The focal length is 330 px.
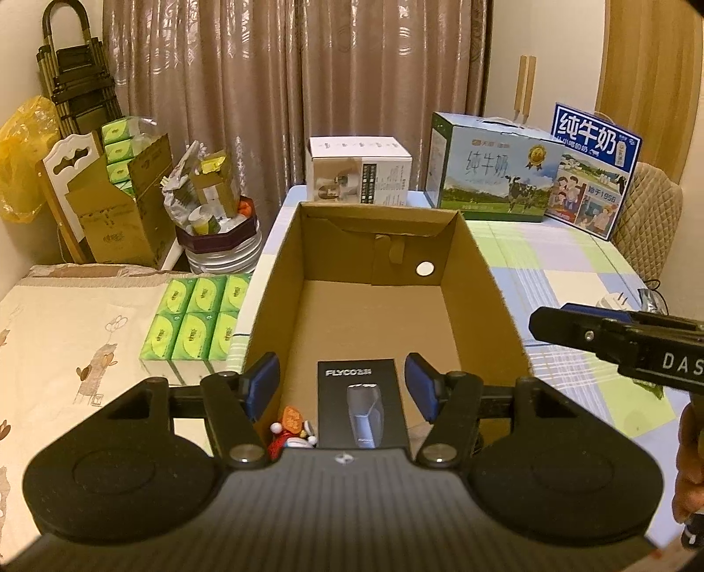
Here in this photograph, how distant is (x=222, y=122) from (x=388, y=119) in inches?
32.05

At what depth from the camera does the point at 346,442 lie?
0.26m

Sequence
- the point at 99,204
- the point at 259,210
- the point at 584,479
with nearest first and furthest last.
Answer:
the point at 584,479
the point at 99,204
the point at 259,210

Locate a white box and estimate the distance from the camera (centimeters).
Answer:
[359,169], 56.6 centimeters

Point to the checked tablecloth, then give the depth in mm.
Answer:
(572, 260), 557 mm

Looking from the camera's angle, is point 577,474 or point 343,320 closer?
point 577,474

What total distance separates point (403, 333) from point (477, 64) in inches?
54.70

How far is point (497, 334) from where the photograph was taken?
0.28 m

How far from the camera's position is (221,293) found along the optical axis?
0.73m

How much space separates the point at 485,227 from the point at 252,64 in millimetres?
1271

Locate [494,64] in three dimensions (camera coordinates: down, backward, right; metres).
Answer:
(-0.931, -1.089, 0.654)

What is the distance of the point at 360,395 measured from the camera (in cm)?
29.3

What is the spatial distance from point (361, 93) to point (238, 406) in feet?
5.03

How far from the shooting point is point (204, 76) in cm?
123.9

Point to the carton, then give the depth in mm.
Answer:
(479,281), 333 mm

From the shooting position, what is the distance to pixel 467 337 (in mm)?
359

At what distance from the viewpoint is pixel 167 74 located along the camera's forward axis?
47.62 inches

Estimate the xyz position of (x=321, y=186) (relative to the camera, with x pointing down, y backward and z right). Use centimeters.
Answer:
(-16.8, -57.5, -4.0)

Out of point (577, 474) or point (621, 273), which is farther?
point (621, 273)

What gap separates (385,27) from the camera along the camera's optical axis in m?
1.14

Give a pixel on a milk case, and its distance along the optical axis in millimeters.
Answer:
(492, 175), 589 millimeters

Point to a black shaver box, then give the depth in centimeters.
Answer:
(359, 403), 28.6 centimeters
